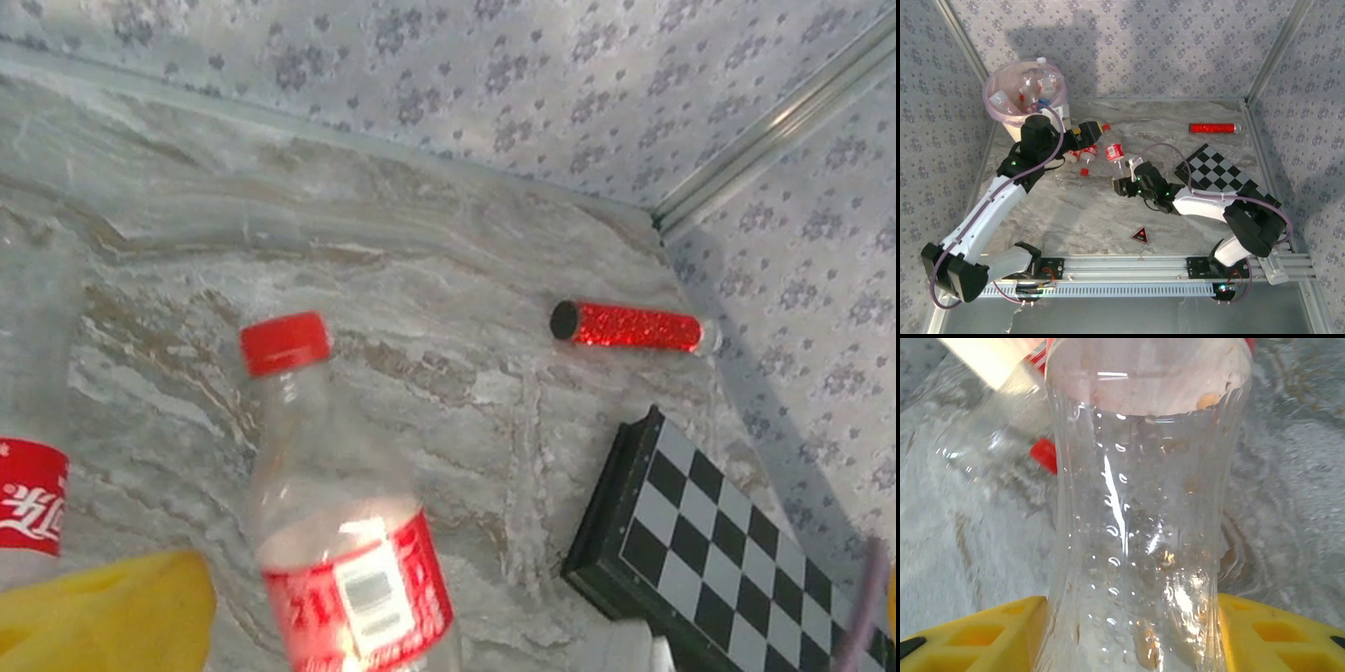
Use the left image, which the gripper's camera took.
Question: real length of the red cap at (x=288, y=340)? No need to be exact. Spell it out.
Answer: Twenty-nine millimetres

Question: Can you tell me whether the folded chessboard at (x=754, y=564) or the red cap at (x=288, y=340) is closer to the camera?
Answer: The red cap

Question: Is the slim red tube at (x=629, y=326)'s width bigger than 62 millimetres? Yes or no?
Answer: No

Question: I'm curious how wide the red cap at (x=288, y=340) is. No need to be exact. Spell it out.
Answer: Nineteen millimetres

